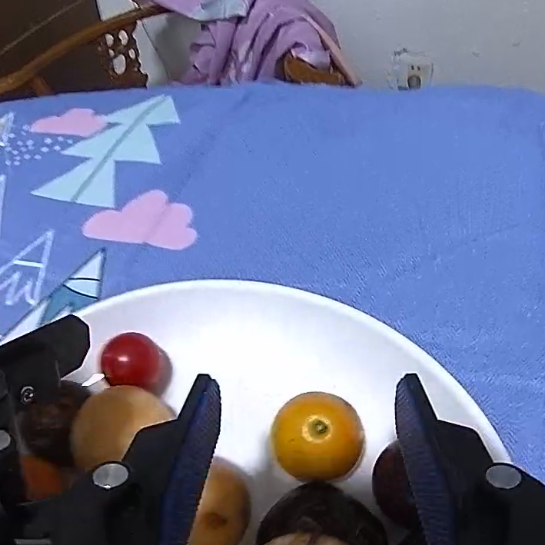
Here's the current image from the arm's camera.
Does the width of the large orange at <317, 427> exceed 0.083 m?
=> No
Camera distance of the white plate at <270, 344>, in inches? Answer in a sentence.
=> The white plate at <270, 344> appears at a camera distance of 8 in.
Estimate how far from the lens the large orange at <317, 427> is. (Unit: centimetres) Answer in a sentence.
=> The large orange at <317, 427> is at a depth of 17 cm.
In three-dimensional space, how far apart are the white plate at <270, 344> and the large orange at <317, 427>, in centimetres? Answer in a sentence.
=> The 3D distance between the white plate at <270, 344> and the large orange at <317, 427> comes to 6 cm.
